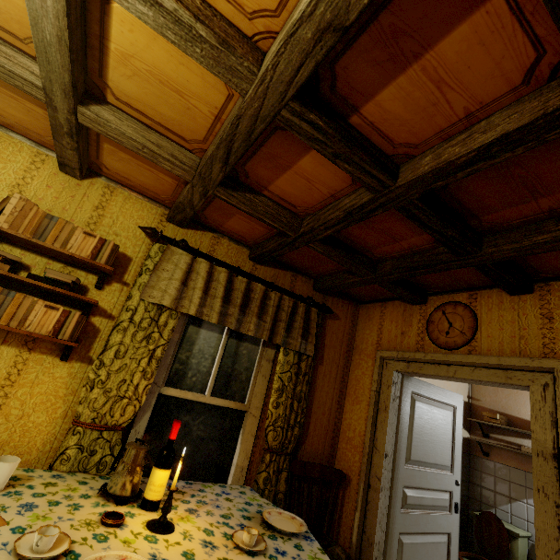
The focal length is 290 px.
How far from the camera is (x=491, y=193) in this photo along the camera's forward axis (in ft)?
5.26

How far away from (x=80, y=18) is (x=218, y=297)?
1.83m

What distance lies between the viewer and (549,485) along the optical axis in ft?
5.96

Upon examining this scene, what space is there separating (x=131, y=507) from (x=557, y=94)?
8.88ft

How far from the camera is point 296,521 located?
1.99 metres

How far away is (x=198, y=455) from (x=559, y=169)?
3.03 metres

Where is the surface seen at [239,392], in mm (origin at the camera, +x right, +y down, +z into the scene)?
(-381, 1063, 2780)

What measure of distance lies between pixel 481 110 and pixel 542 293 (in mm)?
1714

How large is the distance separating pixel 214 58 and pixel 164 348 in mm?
1932

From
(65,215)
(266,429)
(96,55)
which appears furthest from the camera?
(266,429)

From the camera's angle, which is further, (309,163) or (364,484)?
(364,484)

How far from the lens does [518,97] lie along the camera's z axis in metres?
1.13

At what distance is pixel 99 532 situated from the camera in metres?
1.37

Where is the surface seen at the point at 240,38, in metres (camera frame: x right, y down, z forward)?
(-0.15, -0.94, 1.14)

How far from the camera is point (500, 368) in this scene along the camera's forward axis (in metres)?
2.25

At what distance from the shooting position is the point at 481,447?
4.25 meters

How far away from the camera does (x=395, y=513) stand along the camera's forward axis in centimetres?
265

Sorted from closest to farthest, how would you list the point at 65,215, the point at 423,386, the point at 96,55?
the point at 96,55
the point at 65,215
the point at 423,386

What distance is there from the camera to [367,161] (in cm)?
145

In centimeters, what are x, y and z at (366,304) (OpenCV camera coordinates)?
(106, 30, 366)

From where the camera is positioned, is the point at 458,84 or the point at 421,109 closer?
the point at 458,84

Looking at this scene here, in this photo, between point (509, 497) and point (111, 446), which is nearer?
point (111, 446)

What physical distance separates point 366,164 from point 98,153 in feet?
6.22
